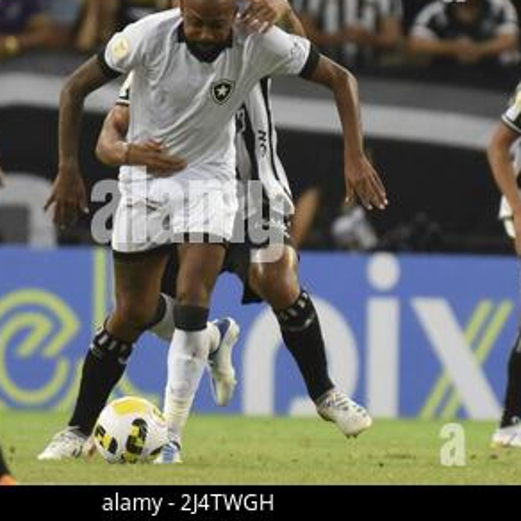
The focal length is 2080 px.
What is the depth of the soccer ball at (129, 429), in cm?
887.5
